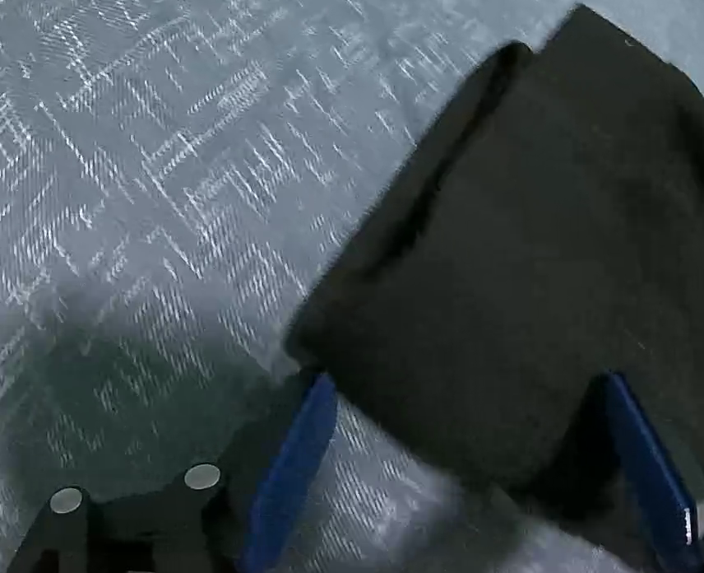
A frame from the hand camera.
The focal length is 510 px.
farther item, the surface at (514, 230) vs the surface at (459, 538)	The surface at (514, 230)
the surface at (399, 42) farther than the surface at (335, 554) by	5.3 centimeters
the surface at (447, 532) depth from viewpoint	13.9 centimeters
